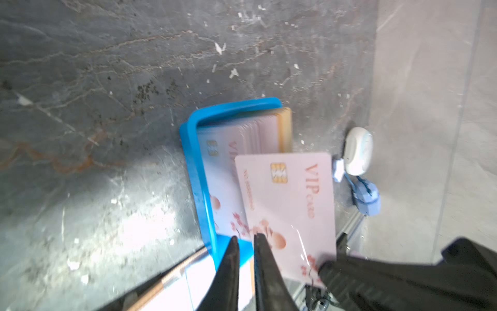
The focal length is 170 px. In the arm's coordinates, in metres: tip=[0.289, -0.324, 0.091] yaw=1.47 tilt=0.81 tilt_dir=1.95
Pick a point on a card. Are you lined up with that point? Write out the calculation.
Card: at (285, 182)
Spot straight below the gripper: (211, 220)
Error right in the picture: about 0.018 m
Error up in the picture: about 0.033 m
Picture right, in the arm's axes = (cos(yaw), sin(yaw)) = (cos(1.47), sin(1.47)) = (0.101, 0.995)
Picture up, in the arm's axes = (-sin(yaw), cos(yaw)) = (-0.995, 0.101)
Move = error right * picture right + error up * picture up = 0.018 * (0.101, 0.995) + 0.033 * (-0.995, 0.101) = (-0.031, 0.021) m
Goal = tip + move = (0.289, -0.324) + (-0.031, 0.021) = (0.258, -0.303) m
Distance to move = sqrt((-0.031)^2 + 0.021^2) = 0.037 m
Lined up (within 0.02 m)? 0.037 >= 0.02, so no
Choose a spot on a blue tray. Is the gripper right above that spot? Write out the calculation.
Blue tray: at (218, 112)
Spot straight below the gripper: (211, 220)
Error right in the picture: about 0.007 m
Error up in the picture: about 0.069 m
Picture right, in the arm's axes = (cos(yaw), sin(yaw)) = (cos(1.47), sin(1.47)) = (0.101, 0.995)
Picture up, in the arm's axes = (-sin(yaw), cos(yaw)) = (-0.995, 0.101)
Move = error right * picture right + error up * picture up = 0.007 * (0.101, 0.995) + 0.069 * (-0.995, 0.101) = (-0.068, 0.014) m
Goal = tip + move = (0.289, -0.324) + (-0.068, 0.014) = (0.221, -0.310) m
Distance to move = sqrt((-0.068)^2 + 0.014^2) = 0.069 m
Lined up (within 0.02 m)? 0.069 >= 0.02, so no
